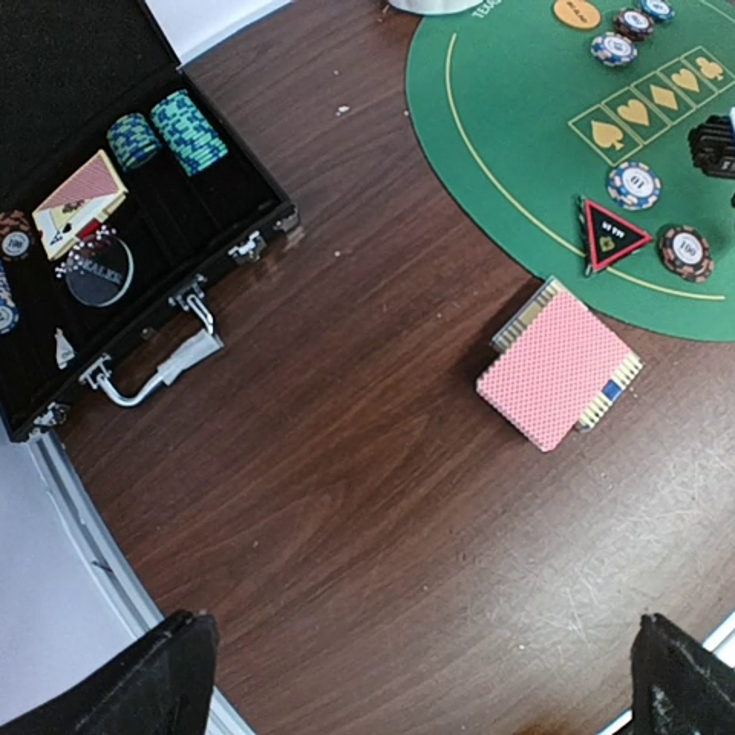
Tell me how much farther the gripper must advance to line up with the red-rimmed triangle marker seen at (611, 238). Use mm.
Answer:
315 mm.
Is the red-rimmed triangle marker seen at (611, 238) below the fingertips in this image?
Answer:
No.
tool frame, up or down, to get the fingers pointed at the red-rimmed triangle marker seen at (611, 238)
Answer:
Up.
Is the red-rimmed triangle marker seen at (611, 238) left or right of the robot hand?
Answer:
Right.
